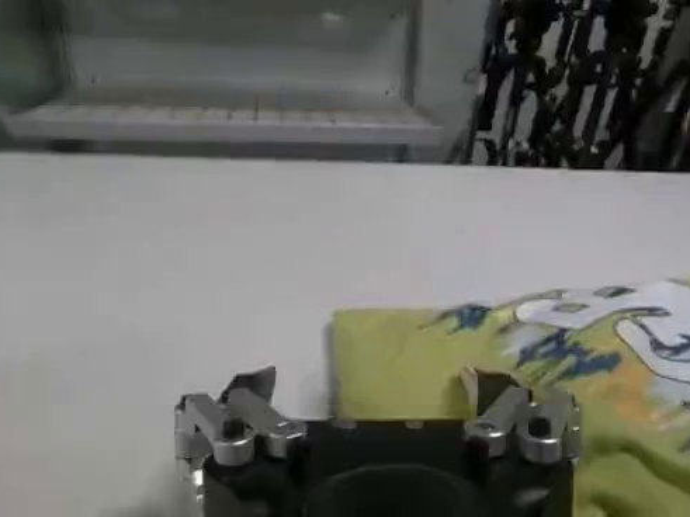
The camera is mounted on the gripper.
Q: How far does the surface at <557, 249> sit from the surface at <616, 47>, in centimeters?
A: 110.6
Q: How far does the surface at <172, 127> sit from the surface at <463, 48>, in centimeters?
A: 83.9
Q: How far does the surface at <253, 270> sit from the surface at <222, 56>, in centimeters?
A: 109.4
